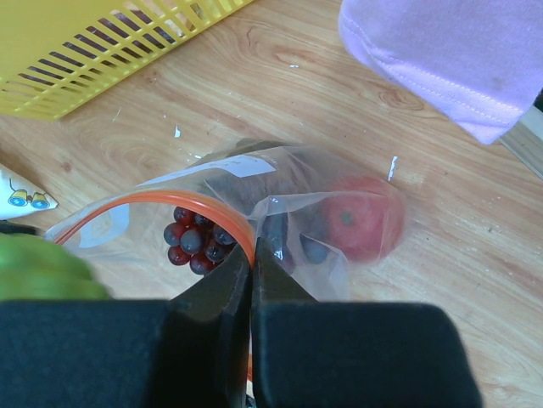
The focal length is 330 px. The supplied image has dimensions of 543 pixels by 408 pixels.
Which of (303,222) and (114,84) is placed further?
(114,84)

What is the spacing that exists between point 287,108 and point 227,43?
0.363 ft

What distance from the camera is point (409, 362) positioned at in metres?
0.030

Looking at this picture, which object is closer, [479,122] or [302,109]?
[479,122]

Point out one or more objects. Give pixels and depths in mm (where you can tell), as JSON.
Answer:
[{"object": "zipper", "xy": [182, 204]}, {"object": "red apple", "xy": [361, 218], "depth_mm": 326}, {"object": "pink cloth", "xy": [458, 59], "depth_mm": 126}, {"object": "zip-top bag", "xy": [280, 221]}]

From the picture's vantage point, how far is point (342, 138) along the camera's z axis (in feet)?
1.157

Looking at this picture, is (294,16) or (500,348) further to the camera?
(294,16)

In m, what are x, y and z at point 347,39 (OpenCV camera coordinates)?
(0.041, -0.085, 0.171)

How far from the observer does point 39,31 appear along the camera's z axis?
0.291 meters

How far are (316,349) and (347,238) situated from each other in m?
0.304

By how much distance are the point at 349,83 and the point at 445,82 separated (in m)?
0.224

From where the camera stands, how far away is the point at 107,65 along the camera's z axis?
377 mm

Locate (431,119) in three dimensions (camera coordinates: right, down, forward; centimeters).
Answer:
(16.4, -8.3, 33.0)

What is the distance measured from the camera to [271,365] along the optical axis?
30 mm

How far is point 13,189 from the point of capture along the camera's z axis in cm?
42.6

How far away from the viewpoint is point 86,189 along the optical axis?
0.438m

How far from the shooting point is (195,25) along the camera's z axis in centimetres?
37.2

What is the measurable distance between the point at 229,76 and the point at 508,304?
0.376 metres
